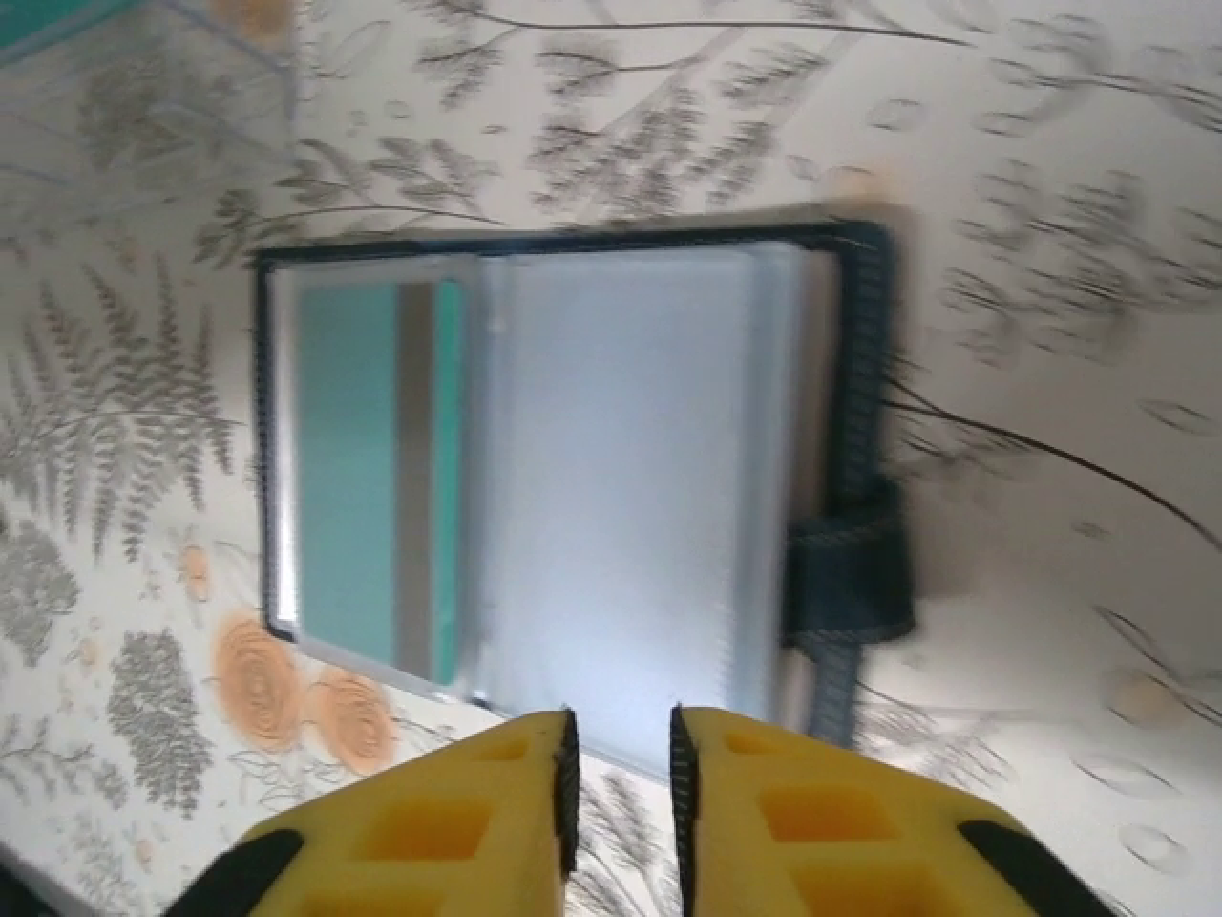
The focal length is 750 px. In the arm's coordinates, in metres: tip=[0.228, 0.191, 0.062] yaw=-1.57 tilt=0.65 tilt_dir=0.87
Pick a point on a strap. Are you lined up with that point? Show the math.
Strap: at (852, 574)
Going straight down, the gripper lands at: (748, 649)
Error right in the image ≈ 0.019 m
Error up in the image ≈ 0.015 m
Image right, in the arm's axes = (cos(yaw), sin(yaw)) = (cos(-1.57), sin(-1.57)) = (0.001, -1.000)
Image up, in the arm's axes = (-sin(yaw), cos(yaw)) = (1.000, 0.001)
Move = error right × image right + error up × image up = 0.019 × (0.001, -1.000) + 0.015 × (1.000, 0.001) = (0.015, -0.019) m
Goal = tip + move = (0.228, 0.191) + (0.015, -0.019) = (0.243, 0.172) m
Length of the move = √(0.015² + (-0.019)²) = 0.024 m
Lined up (within 0.02 m)? 0.024 ≥ 0.02, so no
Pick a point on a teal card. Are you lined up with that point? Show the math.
Teal card: at (363, 478)
Going straight down, the gripper lands at: (748, 649)
Error right in the image ≈ -0.092 m
Error up in the image ≈ 0.029 m
Image right, in the arm's axes = (cos(yaw), sin(yaw)) = (cos(-1.57), sin(-1.57)) = (0.001, -1.000)
Image up, in the arm's axes = (-sin(yaw), cos(yaw)) = (1.000, 0.001)
Move = error right × image right + error up × image up = -0.092 × (0.001, -1.000) + 0.029 × (1.000, 0.001) = (0.029, 0.092) m
Goal = tip + move = (0.228, 0.191) + (0.029, 0.092) = (0.257, 0.283) m
Length of the move = √(0.029² + 0.092²) = 0.096 m
Lined up (within 0.02 m)? 0.096 ≥ 0.02, so no
